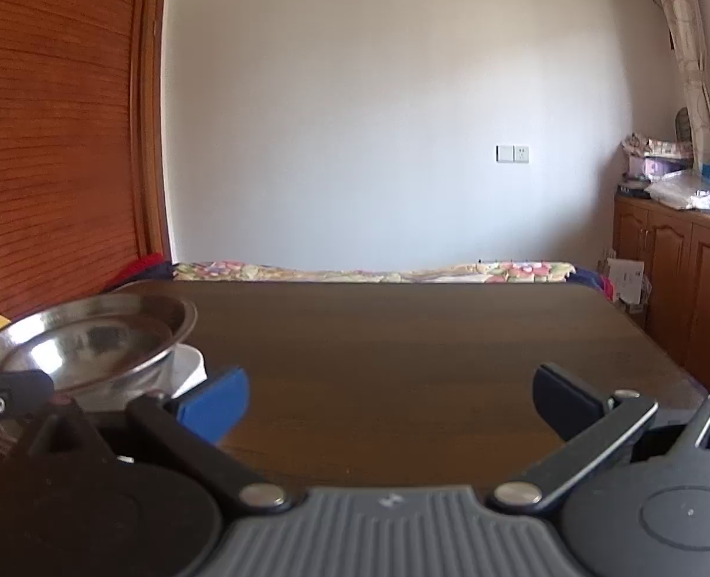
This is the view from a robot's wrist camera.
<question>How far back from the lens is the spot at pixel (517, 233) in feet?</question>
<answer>7.2</answer>
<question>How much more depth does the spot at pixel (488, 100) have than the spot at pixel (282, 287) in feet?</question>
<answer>4.7</answer>
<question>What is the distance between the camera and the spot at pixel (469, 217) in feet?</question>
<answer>7.3</answer>
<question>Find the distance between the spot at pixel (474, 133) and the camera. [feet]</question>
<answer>6.8</answer>
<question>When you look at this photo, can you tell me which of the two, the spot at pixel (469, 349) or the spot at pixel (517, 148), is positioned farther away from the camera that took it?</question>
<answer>spot at pixel (517, 148)</answer>
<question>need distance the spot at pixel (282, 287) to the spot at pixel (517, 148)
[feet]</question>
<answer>6.2</answer>
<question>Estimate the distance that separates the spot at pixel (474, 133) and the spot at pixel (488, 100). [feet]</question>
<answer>0.6</answer>
